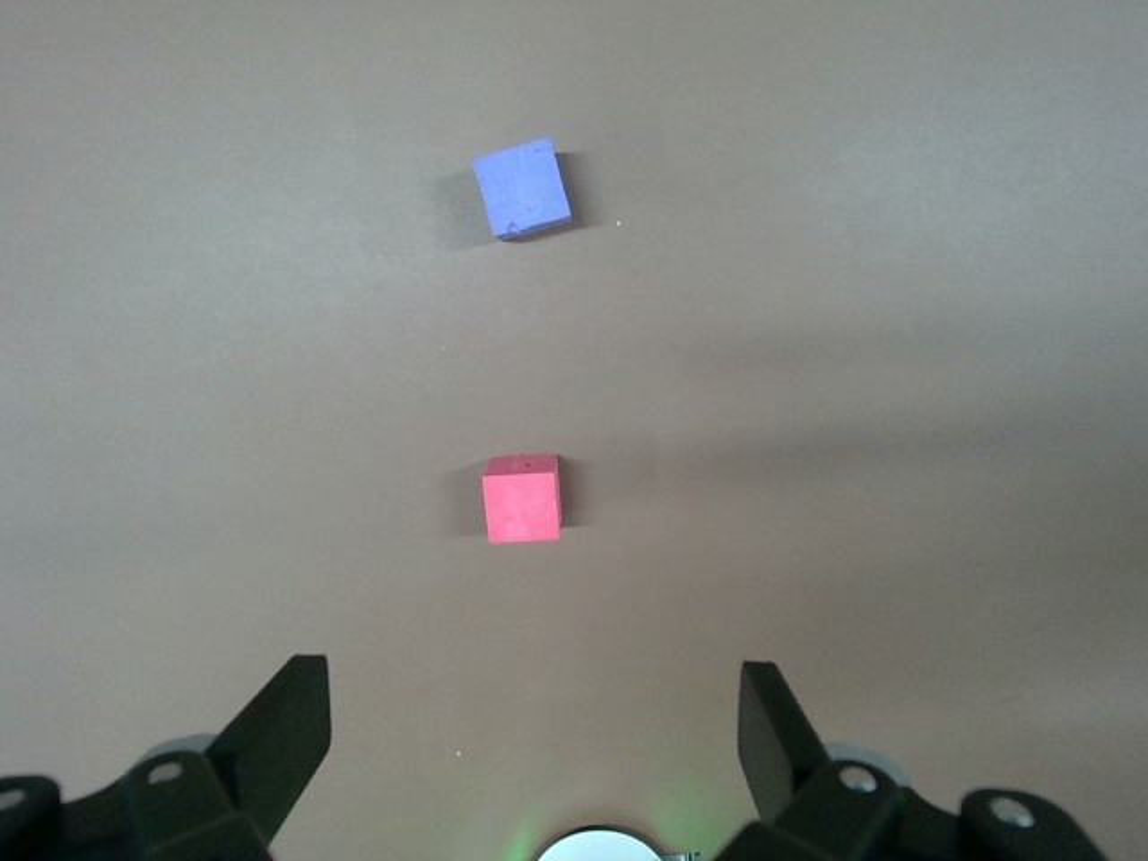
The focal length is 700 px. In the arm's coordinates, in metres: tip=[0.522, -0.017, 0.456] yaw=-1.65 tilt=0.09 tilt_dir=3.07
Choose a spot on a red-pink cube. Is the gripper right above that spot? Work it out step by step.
Red-pink cube: at (522, 497)
Spot straight below the gripper: (568, 415)
Offset right in the picture: about -0.037 m
Offset up in the picture: about -0.060 m
Picture right, in the arm's axes = (cos(yaw), sin(yaw)) = (cos(-1.65), sin(-1.65)) = (-0.079, -0.997)
Picture up, in the arm's axes = (-sin(yaw), cos(yaw)) = (0.997, -0.079)
Move = offset right * picture right + offset up * picture up = -0.037 * (-0.079, -0.997) + (-0.060) * (0.997, -0.079) = (-0.057, 0.042) m
Goal = tip + move = (0.522, -0.017) + (-0.057, 0.042) = (0.465, 0.025) m
Length of the move = sqrt((-0.057)^2 + 0.042^2) = 0.071 m
Lined up (within 0.02 m)? 0.071 >= 0.02, so no
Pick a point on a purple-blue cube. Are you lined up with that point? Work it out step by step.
Purple-blue cube: at (522, 189)
Spot straight below the gripper: (568, 415)
Offset right in the picture: about -0.030 m
Offset up in the picture: about 0.183 m
Picture right, in the arm's axes = (cos(yaw), sin(yaw)) = (cos(-1.65), sin(-1.65)) = (-0.079, -0.997)
Picture up, in the arm's axes = (-sin(yaw), cos(yaw)) = (0.997, -0.079)
Move = offset right * picture right + offset up * picture up = -0.030 * (-0.079, -0.997) + 0.183 * (0.997, -0.079) = (0.185, 0.015) m
Goal = tip + move = (0.522, -0.017) + (0.185, 0.015) = (0.707, -0.002) m
Length of the move = sqrt(0.185^2 + 0.015^2) = 0.186 m
Lined up (within 0.02 m)? 0.186 >= 0.02, so no
